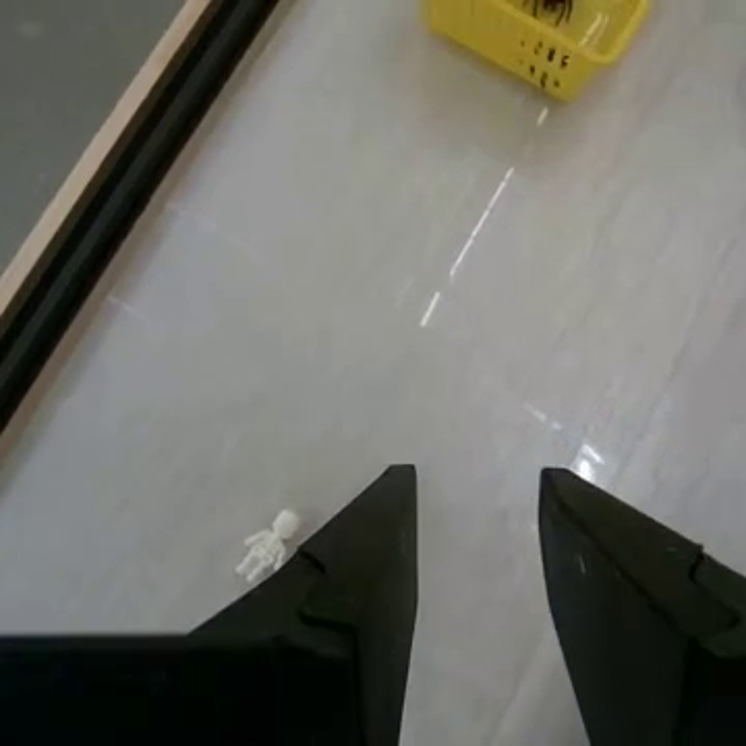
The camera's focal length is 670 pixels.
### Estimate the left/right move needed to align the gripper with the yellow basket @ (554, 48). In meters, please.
0.050 meters to the right

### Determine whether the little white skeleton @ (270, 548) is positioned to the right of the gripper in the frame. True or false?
false

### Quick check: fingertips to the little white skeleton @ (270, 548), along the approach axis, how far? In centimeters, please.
16.1 centimeters

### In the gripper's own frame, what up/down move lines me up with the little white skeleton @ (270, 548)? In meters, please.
0.118 meters down

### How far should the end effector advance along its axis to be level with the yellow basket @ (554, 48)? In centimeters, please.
24.4 centimeters

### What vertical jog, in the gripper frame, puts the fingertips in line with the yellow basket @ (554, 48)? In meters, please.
0.094 meters up

